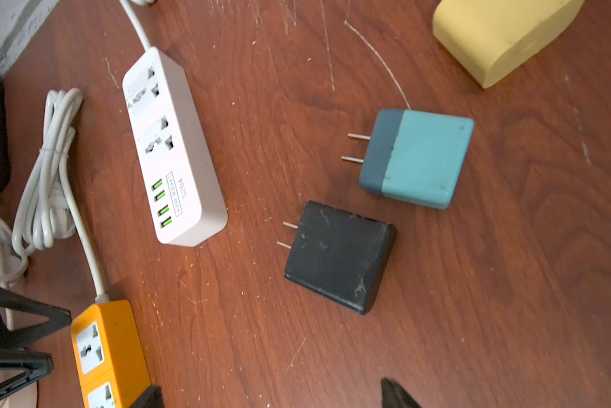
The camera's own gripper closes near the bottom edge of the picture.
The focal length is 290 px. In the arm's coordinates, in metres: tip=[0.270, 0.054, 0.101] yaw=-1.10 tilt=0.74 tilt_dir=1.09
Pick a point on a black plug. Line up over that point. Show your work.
Black plug: at (339, 256)
Where the gripper would land: (352, 345)
Error right in the image ≈ 0.001 m
Error up in the image ≈ 0.049 m
Image right, in the arm's axes = (cos(yaw), sin(yaw)) = (cos(-1.10), sin(-1.10)) = (0.454, -0.891)
Image up, in the arm's axes = (-sin(yaw), cos(yaw)) = (0.891, 0.454)
Move = error right · image right + error up · image up = 0.001 · (0.454, -0.891) + 0.049 · (0.891, 0.454) = (0.044, 0.021) m
Target = tip + move = (0.270, 0.054) + (0.044, 0.021) = (0.314, 0.075) m
Distance to move = √(0.044² + 0.021²) = 0.049 m
Lined up already (within 0.02 m)? 0.049 ≥ 0.02, so no
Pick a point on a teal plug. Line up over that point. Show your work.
Teal plug: at (415, 158)
Where the gripper would land: (352, 345)
Error right in the image ≈ 0.040 m
Error up in the image ≈ 0.093 m
Image right, in the arm's axes = (cos(yaw), sin(yaw)) = (cos(-1.10), sin(-1.10)) = (0.454, -0.891)
Image up, in the arm's axes = (-sin(yaw), cos(yaw)) = (0.891, 0.454)
Move = error right · image right + error up · image up = 0.040 · (0.454, -0.891) + 0.093 · (0.891, 0.454) = (0.101, 0.007) m
Target = tip + move = (0.270, 0.054) + (0.101, 0.007) = (0.371, 0.061) m
Distance to move = √(0.101² + 0.007²) = 0.101 m
Lined up already (within 0.02 m)? 0.101 ≥ 0.02, so no
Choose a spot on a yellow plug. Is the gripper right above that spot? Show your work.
Yellow plug: at (505, 23)
Where the gripper would land: (352, 345)
Error right in the image ≈ 0.079 m
Error up in the image ≈ 0.144 m
Image right, in the arm's axes = (cos(yaw), sin(yaw)) = (cos(-1.10), sin(-1.10)) = (0.454, -0.891)
Image up, in the arm's axes = (-sin(yaw), cos(yaw)) = (0.891, 0.454)
Move = error right · image right + error up · image up = 0.079 · (0.454, -0.891) + 0.144 · (0.891, 0.454) = (0.164, -0.005) m
Target = tip + move = (0.270, 0.054) + (0.164, -0.005) = (0.434, 0.049) m
Distance to move = √(0.164² + (-0.005)²) = 0.164 m
Lined up (within 0.02 m)? 0.164 ≥ 0.02, so no
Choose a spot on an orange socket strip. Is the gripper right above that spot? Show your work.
Orange socket strip: at (124, 323)
Where the gripper would land: (352, 345)
Error right in the image ≈ -0.205 m
Error up in the image ≈ -0.002 m
Image right, in the arm's axes = (cos(yaw), sin(yaw)) = (cos(-1.10), sin(-1.10)) = (0.454, -0.891)
Image up, in the arm's axes = (-sin(yaw), cos(yaw)) = (0.891, 0.454)
Move = error right · image right + error up · image up = -0.205 · (0.454, -0.891) + (-0.002) · (0.891, 0.454) = (-0.095, 0.182) m
Target = tip + move = (0.270, 0.054) + (-0.095, 0.182) = (0.175, 0.236) m
Distance to move = √((-0.095)² + 0.182²) = 0.205 m
Lined up (within 0.02 m)? 0.205 ≥ 0.02, so no
